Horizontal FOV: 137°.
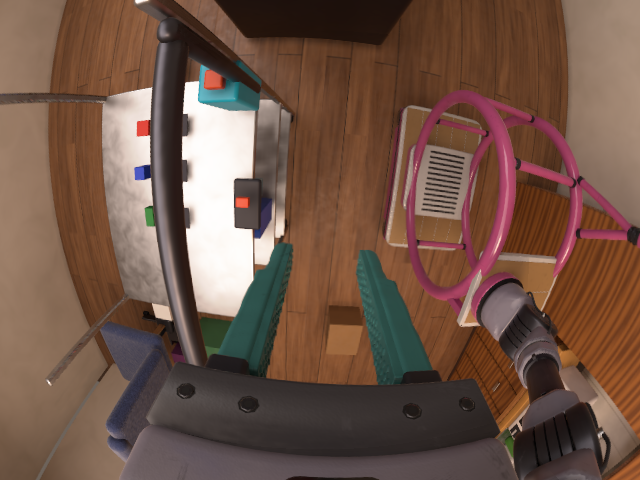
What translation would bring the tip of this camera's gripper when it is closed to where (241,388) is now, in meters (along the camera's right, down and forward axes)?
(-0.021, 0.022, -0.115)

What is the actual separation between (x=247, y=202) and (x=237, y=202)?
0.024 m

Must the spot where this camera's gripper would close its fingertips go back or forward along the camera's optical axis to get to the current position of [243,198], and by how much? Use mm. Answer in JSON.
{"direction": "forward", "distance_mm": 422}

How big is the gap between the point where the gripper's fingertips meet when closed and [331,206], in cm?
145.8

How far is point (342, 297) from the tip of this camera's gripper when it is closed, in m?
1.731

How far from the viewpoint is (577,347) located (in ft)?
2.774

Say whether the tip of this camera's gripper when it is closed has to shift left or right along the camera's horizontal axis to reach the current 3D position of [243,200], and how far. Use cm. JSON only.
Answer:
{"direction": "left", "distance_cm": 17.9}

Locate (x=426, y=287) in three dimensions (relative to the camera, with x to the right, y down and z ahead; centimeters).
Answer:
(42.6, 19.0, 99.7)

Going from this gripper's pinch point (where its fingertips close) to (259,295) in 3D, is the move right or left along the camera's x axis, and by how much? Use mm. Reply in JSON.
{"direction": "left", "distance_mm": 28}

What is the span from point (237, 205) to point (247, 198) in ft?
0.097

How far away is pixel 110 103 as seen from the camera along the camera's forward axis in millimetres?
547

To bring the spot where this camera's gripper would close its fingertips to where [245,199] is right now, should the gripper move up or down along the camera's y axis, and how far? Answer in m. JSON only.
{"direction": "up", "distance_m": 0.104}

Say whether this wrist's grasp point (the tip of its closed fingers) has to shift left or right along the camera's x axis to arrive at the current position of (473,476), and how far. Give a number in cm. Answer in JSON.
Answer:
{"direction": "right", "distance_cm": 2.7}

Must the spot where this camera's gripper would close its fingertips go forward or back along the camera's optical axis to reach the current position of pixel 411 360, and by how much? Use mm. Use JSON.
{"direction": "back", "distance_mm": 90}

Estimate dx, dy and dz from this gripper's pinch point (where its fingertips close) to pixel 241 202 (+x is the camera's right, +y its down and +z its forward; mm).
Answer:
(-184, -98, 425)

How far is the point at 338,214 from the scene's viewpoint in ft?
5.337

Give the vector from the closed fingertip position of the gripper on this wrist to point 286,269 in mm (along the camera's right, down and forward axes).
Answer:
(-21, 3, -32)

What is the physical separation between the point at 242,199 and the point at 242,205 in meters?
0.014

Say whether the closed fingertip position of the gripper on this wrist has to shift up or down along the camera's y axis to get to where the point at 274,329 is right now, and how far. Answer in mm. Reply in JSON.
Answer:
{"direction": "down", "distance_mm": 23}

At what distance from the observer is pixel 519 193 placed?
4.886ft
